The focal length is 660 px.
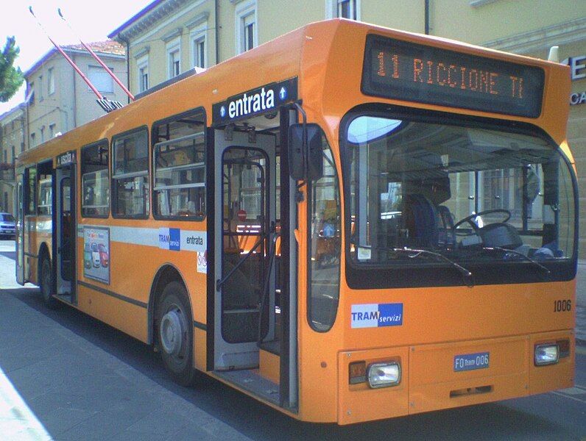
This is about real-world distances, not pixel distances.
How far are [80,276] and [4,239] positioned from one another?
107 ft

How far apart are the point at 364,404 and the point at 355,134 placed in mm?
1704

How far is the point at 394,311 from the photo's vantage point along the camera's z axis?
4.24m

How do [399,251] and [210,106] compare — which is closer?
[399,251]

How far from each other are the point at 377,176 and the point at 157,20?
22.9 meters

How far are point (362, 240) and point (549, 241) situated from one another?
165 cm

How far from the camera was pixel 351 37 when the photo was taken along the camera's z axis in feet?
13.7

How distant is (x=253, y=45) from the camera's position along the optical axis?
19.7 metres

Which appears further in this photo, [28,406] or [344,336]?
[28,406]

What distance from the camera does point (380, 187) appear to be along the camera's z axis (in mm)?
4250

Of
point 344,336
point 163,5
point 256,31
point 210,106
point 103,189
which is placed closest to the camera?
point 344,336

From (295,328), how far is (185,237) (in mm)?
1972

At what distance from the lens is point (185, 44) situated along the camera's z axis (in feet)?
76.0

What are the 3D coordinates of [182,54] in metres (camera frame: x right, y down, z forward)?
(-3.94, -5.90, 23.42)

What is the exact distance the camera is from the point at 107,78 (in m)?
38.4

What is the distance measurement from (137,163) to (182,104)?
50.6 inches

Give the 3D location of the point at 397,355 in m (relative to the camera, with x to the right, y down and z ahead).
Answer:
(0.67, 0.87, 4.23)

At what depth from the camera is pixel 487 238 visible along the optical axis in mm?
4629

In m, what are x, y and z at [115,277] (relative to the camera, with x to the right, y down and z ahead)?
(-2.09, 0.67, 7.76)

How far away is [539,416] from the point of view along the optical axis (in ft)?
18.0

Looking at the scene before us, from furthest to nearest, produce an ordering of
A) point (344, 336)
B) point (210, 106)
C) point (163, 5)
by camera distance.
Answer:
point (163, 5), point (210, 106), point (344, 336)

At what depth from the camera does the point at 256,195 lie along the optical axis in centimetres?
584
